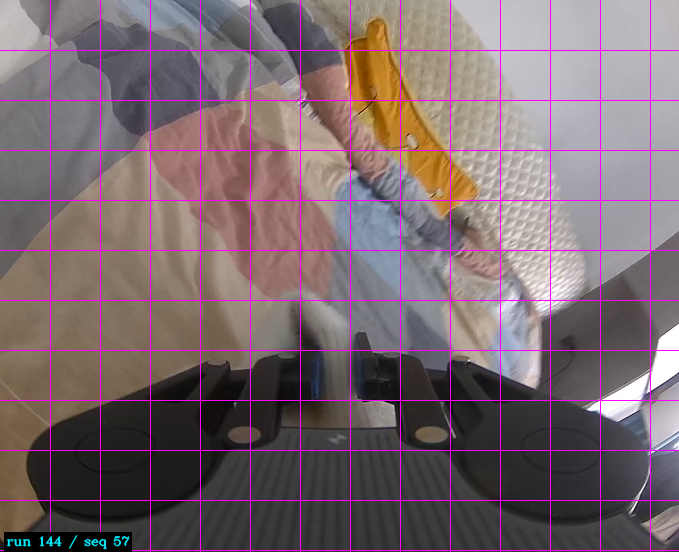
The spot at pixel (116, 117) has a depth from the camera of 0.185 m.
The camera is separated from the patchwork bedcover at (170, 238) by 0.206 m.
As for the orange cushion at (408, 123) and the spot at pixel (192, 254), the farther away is the orange cushion at (408, 123).
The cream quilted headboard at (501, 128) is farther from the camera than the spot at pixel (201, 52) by 0.617 m.
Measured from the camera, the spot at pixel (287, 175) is 0.370 m away.
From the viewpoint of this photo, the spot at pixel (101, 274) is 0.151 m away.
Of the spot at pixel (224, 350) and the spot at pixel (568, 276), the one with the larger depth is the spot at pixel (568, 276).
